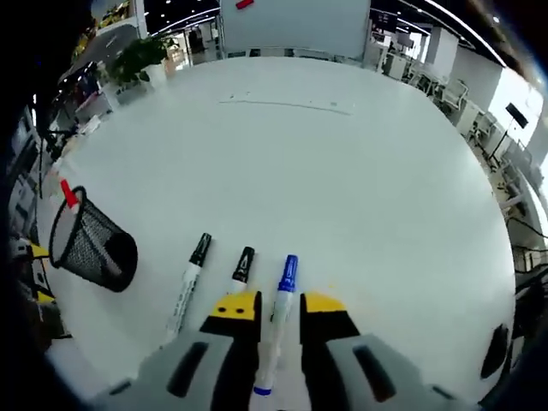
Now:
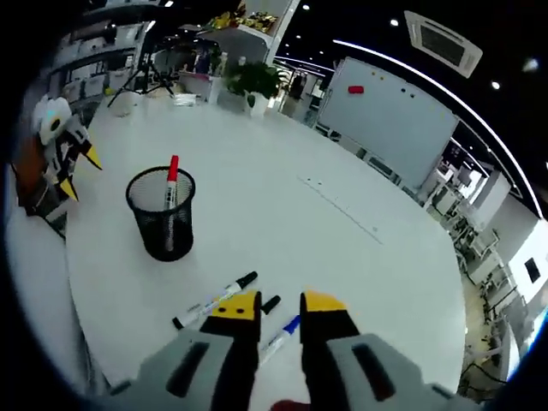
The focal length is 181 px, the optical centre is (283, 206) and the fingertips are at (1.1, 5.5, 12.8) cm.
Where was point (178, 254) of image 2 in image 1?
[131, 273]
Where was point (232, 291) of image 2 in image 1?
[191, 277]
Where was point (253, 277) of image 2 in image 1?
[207, 242]
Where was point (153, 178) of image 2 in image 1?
[62, 221]
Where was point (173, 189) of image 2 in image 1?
[79, 214]
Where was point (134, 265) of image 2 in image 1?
[101, 309]
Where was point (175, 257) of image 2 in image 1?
[130, 277]
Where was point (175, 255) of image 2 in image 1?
[128, 276]
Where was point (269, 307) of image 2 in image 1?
[246, 269]
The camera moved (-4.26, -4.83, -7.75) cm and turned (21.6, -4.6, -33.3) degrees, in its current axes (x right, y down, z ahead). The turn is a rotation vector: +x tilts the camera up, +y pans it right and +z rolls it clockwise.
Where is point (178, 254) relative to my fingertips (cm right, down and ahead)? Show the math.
In image 1: (131, 273)
Lens distortion: too large to triangulate
Depth by eye ≈ 20.2 cm
Right of the camera ≈ -13.8 cm
Down from the camera ≈ 6.4 cm
From the fingertips = (right, down, depth) - fingertips = (-13.8, 6.4, 20.2) - (1.1, 5.5, 12.8) = (-14.9, 0.9, 7.4) cm
Between the fingers? no
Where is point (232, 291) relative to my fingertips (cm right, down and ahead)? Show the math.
In image 1: (191, 277)
Lens distortion: too large to triangulate
Depth by eye ≈ 19.6 cm
Right of the camera ≈ -6.2 cm
Down from the camera ≈ 10.4 cm
From the fingertips = (right, down, depth) - fingertips = (-6.2, 10.4, 19.6) - (1.1, 5.5, 12.8) = (-7.3, 4.9, 6.8) cm
Between the fingers? no
